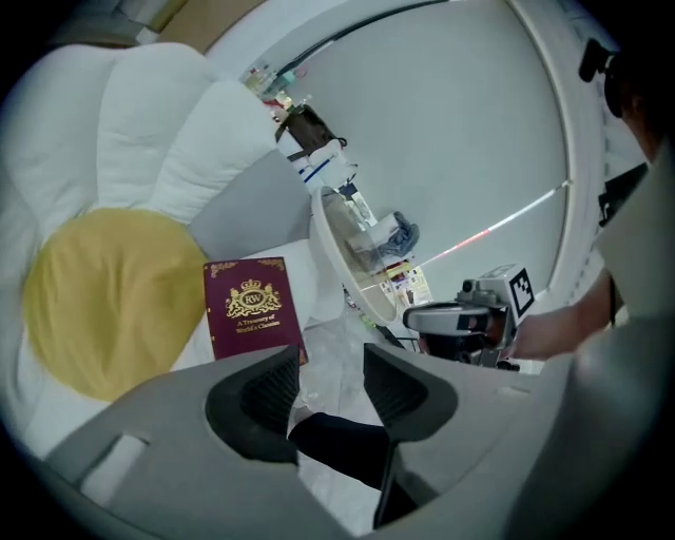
Operator: what depth is the book near column 250, row 306 at
Measure in centimetres.
Robot: Approx. 26.2 cm.
Operator: I want the depth gap: how far behind the point at column 212, row 270 is the point at column 296, row 267? Measure in centimetres.
Robot: Approx. 16.2 cm.
Operator: How far is the point at column 229, row 290 from me, looking through this camera? Measure in centimetres.
Robot: Approx. 25.1 cm.
Operator: How far into the scene is the point at column 460, row 211, counting from the camera? Measure in centimetres.
Robot: Approx. 100.2 cm.
Operator: How much distance separates the camera from the point at column 443, row 265? Measure in centimetres.
Robot: Approx. 129.6 cm.
Operator: Need to know how much deeper the point at column 459, row 158 is than the point at column 252, row 297. Measure in centimetres.
Robot: Approx. 52.5 cm.
